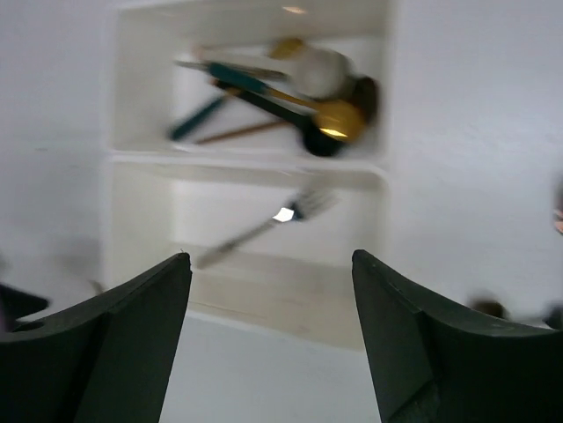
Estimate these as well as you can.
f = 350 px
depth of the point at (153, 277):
112 millimeters
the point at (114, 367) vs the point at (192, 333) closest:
The point at (114, 367)
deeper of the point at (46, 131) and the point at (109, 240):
The point at (46, 131)
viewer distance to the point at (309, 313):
354 millimeters
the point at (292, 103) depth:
349 millimeters
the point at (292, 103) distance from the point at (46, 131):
386 millimeters
